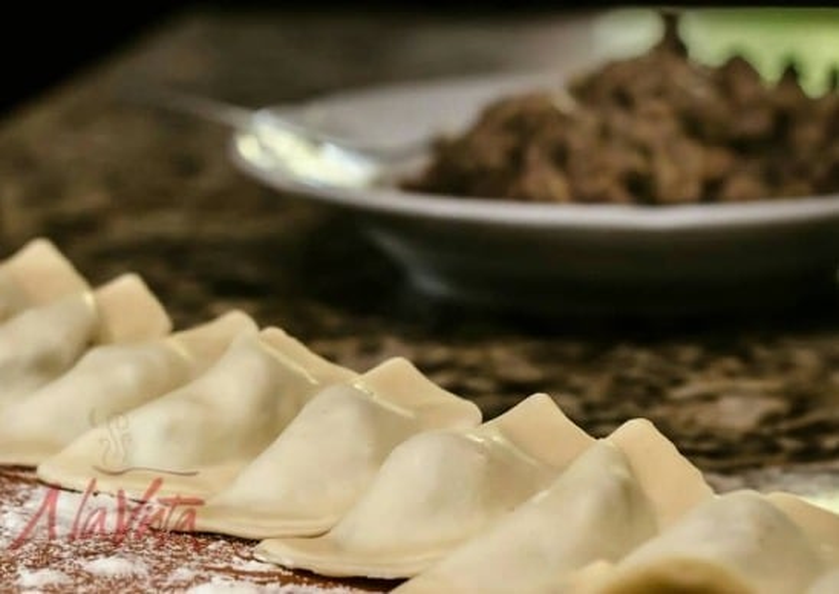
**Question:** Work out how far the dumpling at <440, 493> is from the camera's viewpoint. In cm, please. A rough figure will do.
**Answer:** Roughly 58 cm from the viewpoint.

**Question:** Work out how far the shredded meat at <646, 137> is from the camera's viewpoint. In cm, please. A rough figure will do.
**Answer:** Roughly 75 cm from the viewpoint.

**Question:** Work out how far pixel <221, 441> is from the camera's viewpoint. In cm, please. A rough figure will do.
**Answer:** Roughly 63 cm from the viewpoint.

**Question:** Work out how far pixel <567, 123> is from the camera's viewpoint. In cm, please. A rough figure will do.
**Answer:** Roughly 77 cm from the viewpoint.

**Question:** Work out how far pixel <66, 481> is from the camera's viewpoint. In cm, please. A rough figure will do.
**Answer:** Roughly 62 cm from the viewpoint.

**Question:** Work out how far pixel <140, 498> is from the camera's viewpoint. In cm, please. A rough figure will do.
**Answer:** Roughly 61 cm from the viewpoint.

